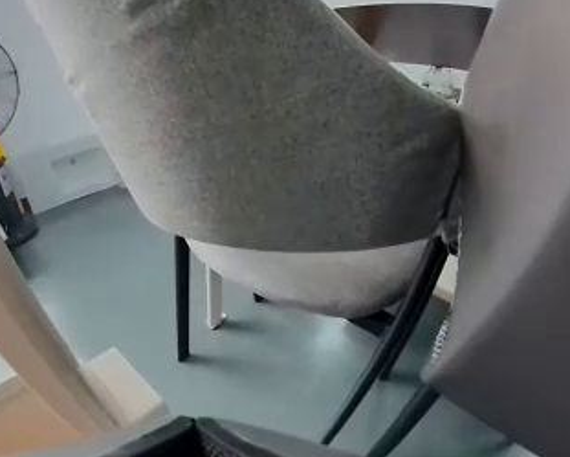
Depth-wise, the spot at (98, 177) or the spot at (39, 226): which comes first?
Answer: spot at (39, 226)
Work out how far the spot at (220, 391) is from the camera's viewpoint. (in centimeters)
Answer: 62
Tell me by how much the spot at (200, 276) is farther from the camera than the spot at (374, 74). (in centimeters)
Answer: 90
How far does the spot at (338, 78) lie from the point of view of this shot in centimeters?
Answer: 16
